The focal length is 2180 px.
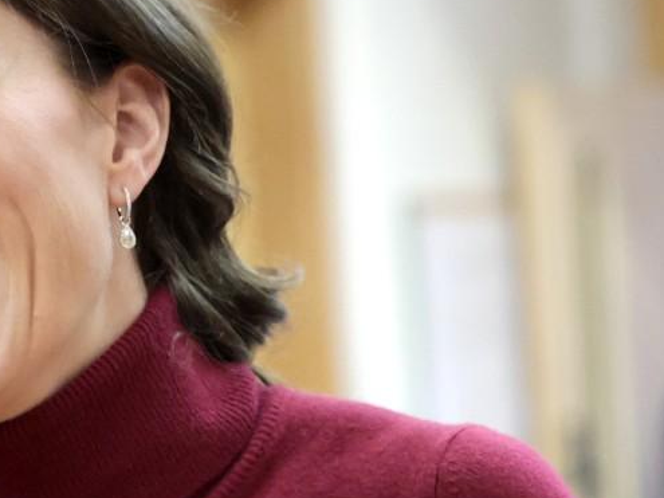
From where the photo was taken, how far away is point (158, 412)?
52.2 inches

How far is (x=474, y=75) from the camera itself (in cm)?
534

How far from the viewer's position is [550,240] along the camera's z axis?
5180 mm

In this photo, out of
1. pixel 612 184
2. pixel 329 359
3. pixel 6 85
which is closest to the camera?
pixel 6 85

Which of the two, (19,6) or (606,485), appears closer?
(19,6)

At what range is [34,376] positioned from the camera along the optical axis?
1.26 meters

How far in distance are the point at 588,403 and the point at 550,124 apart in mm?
686

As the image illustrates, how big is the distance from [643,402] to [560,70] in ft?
3.06

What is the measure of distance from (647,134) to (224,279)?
4330mm

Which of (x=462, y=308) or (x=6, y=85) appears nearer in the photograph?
(x=6, y=85)

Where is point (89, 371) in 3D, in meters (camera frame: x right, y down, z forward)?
(-0.14, 0.07, 1.30)

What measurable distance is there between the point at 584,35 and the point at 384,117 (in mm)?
1320

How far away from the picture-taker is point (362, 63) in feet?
15.8

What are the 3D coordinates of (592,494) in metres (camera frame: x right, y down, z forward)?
(0.62, 0.59, 5.29)

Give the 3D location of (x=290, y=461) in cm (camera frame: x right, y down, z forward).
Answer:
(-3, 13, 133)

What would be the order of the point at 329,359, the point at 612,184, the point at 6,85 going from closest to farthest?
the point at 6,85 < the point at 329,359 < the point at 612,184

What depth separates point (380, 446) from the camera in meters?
1.30

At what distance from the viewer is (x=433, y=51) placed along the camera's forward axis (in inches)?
201

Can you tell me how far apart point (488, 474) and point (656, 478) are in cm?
447

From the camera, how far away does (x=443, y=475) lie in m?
1.26

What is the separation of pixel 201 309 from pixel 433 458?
0.21 meters

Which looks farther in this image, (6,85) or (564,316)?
(564,316)

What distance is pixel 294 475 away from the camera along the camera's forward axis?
132 cm
